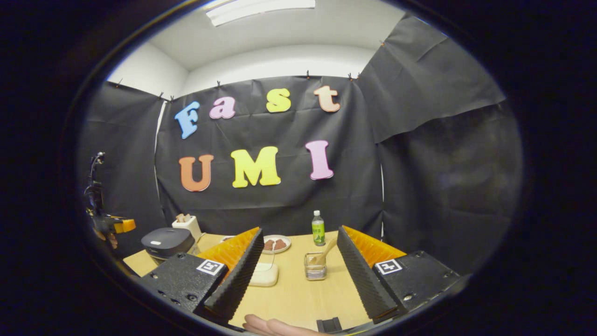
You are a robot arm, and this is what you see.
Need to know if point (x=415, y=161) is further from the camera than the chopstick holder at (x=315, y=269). Yes.
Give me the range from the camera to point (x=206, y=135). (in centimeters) It's roughly 100.5 cm from the lens.
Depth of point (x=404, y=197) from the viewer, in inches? I'd say 30.6 in.
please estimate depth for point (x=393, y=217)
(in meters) That's 0.864 m.
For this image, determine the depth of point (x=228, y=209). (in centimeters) Roughly 97.5 cm.
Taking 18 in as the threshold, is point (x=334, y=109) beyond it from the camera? Yes.
